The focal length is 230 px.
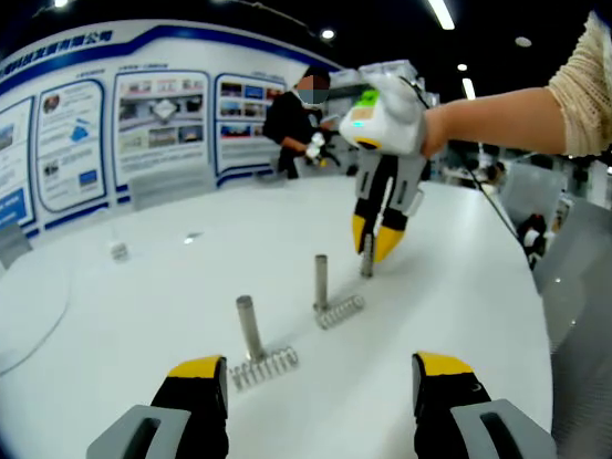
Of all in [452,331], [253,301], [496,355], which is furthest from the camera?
[253,301]

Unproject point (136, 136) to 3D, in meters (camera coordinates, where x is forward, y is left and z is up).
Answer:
(1.491, 1.426, 0.814)

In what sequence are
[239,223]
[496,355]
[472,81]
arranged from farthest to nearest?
[472,81], [239,223], [496,355]

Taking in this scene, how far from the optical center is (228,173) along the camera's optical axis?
226.7cm

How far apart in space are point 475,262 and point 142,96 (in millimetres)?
2355

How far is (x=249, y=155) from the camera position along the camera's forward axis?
2.394 meters

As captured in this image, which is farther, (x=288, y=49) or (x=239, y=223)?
(x=288, y=49)

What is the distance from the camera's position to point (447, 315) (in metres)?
0.198

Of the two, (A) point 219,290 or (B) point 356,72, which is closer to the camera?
(A) point 219,290

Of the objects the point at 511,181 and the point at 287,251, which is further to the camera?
the point at 511,181

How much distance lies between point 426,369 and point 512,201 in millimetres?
1491

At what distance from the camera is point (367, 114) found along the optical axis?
0.189 m

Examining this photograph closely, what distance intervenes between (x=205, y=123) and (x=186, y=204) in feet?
4.977

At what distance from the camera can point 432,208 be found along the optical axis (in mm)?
661

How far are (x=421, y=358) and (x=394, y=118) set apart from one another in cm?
18.9

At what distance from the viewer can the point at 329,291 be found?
0.258m

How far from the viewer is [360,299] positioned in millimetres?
233

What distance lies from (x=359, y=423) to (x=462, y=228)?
524mm

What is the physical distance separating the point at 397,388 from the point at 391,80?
245 millimetres

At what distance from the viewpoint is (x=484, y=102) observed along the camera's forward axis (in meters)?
0.183

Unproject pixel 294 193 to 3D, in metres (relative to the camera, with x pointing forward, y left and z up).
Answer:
(0.917, 0.044, 0.144)

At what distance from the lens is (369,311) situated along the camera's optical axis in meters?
0.220

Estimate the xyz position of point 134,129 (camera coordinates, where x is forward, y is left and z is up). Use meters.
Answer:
(1.460, 1.443, 0.870)
